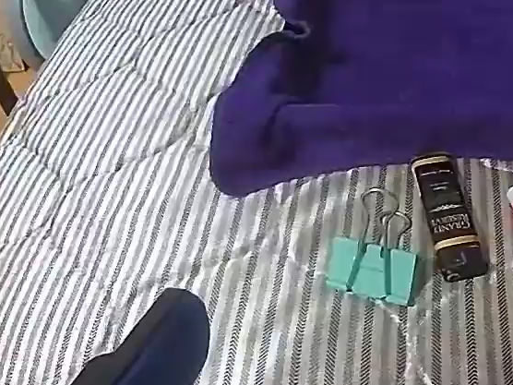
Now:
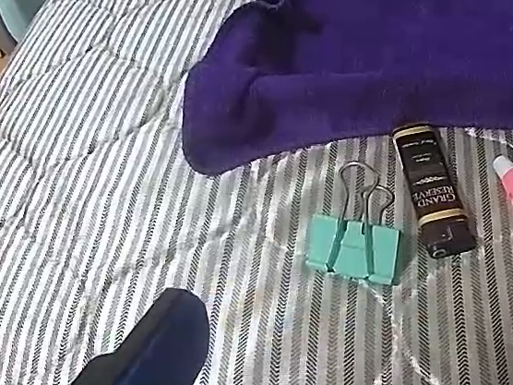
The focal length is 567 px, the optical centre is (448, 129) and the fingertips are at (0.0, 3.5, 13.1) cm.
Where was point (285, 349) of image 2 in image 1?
[304, 363]
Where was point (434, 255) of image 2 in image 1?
[448, 278]
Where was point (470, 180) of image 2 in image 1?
[484, 208]
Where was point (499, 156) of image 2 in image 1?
out of view
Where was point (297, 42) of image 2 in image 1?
[322, 73]
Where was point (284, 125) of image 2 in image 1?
[308, 151]
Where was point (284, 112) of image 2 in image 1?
[309, 139]
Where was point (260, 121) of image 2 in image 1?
[285, 147]
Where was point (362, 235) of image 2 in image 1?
[381, 258]
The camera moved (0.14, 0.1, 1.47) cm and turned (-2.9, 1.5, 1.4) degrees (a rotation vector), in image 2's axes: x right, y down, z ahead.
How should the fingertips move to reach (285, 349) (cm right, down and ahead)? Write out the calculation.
Same point in image 1: (304, 363)
Lens distortion: too large to triangulate
Depth ≈ 22.3 cm
Right of the camera ≈ -7.0 cm
Down from the camera ≈ 9.4 cm
Offset = (right, down, depth) - fingertips = (-7.0, 9.4, 22.3) - (0.0, 3.5, 13.1) = (-7.0, 5.9, 9.2) cm
Between the fingers? no
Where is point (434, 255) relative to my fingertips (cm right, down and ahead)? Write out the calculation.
Same point in image 1: (448, 278)
Lens distortion: small
With the camera's turn undone = (448, 278) rotated by (2.9, -1.5, -1.4) degrees = (436, 248)
Shift in y = 248 - 255 = -7 px, too small to triangulate
Depth ≈ 25.7 cm
Right of the camera = (x - centre x) · depth / focal length = (434 - 448) · 25.7 / 567 = -0.6 cm
Down from the camera = (y - centre y) · depth / focal length = (255 - 129) · 25.7 / 567 = 5.7 cm
Offset = (right, down, depth) - fingertips = (-0.6, 5.7, 25.7) - (0.0, 3.5, 13.1) = (-0.6, 2.2, 12.6) cm
Between the fingers? no
